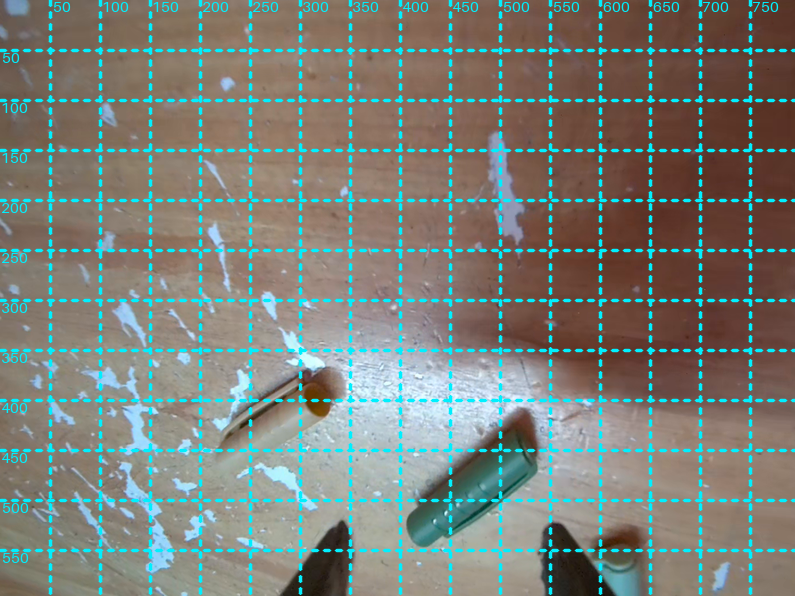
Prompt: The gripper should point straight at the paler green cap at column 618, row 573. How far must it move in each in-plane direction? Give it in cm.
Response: right by 5.8 centimeters, down by 3.8 centimeters

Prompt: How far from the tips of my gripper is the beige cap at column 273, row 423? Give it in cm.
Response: roughly 8.2 centimeters

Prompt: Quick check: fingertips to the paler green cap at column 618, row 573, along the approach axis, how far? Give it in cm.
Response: roughly 1.7 centimeters

